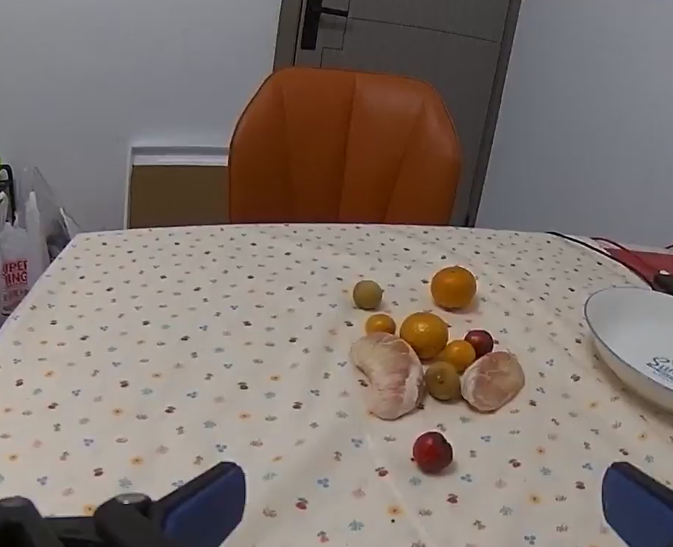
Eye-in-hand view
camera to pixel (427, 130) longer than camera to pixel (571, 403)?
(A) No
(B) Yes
(B) Yes
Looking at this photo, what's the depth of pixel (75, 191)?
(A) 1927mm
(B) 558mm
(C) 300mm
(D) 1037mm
(A) 1927mm
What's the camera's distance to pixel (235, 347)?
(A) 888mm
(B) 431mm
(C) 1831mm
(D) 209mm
(B) 431mm
